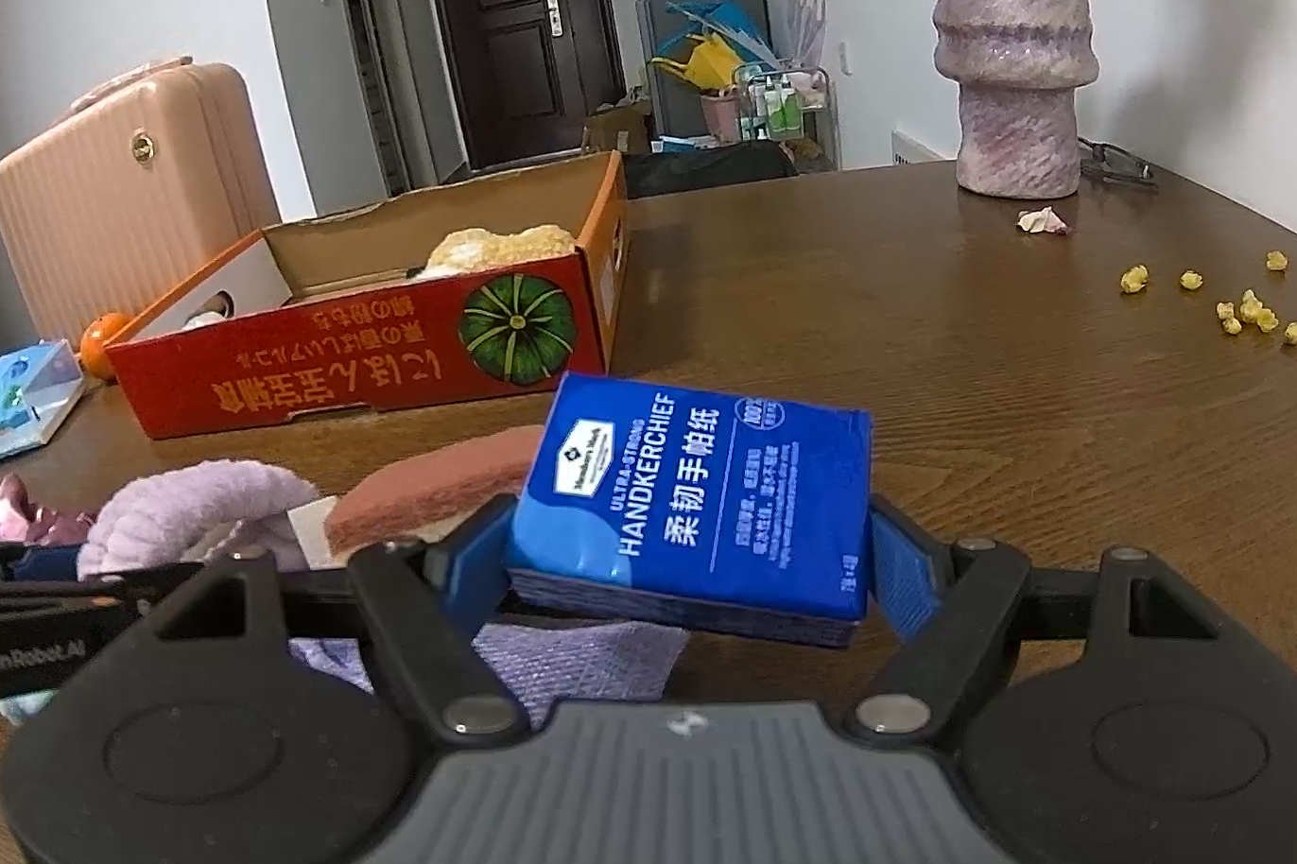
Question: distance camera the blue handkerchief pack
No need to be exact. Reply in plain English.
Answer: Maybe 130 mm.

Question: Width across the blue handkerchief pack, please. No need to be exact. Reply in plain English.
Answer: 66 mm, roughly.

